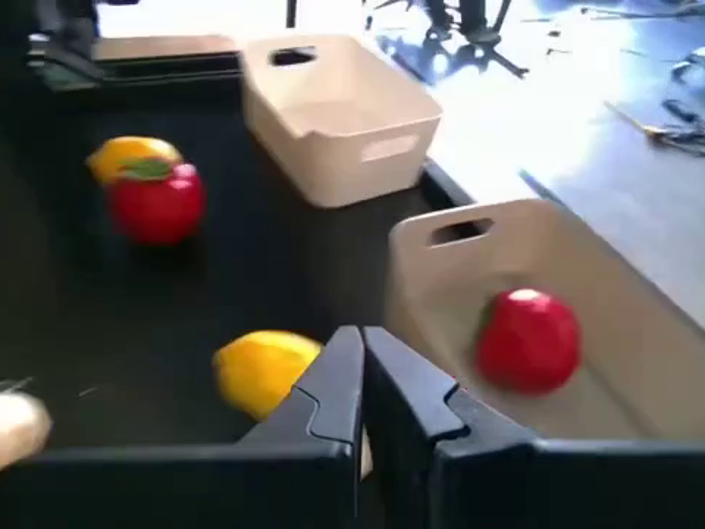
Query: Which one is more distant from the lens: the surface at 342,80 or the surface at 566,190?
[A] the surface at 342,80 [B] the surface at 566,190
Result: [B] the surface at 566,190
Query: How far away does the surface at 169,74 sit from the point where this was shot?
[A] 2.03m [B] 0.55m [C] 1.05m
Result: [B] 0.55m
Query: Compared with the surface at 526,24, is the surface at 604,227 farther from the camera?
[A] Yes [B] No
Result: [B] No
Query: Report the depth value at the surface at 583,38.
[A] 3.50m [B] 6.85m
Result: [A] 3.50m
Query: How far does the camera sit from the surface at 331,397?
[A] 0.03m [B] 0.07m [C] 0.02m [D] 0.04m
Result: [B] 0.07m
